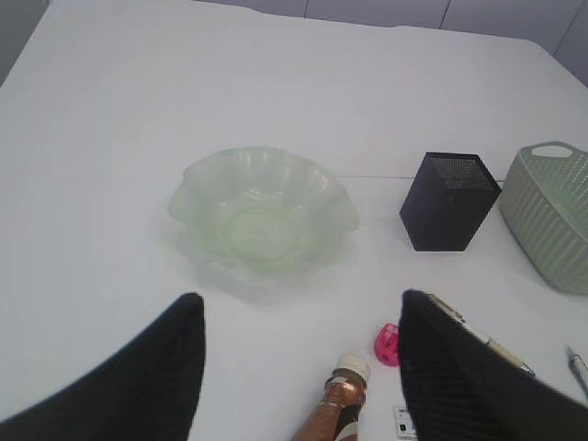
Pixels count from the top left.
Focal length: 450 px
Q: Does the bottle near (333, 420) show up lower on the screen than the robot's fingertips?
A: Yes.
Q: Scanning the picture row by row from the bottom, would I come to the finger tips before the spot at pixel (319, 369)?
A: No.
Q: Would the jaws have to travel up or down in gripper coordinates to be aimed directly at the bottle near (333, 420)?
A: Down.
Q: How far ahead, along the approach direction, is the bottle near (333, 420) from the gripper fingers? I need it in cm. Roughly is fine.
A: About 17 cm.
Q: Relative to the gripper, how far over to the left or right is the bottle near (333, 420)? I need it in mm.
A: Right 28 mm.
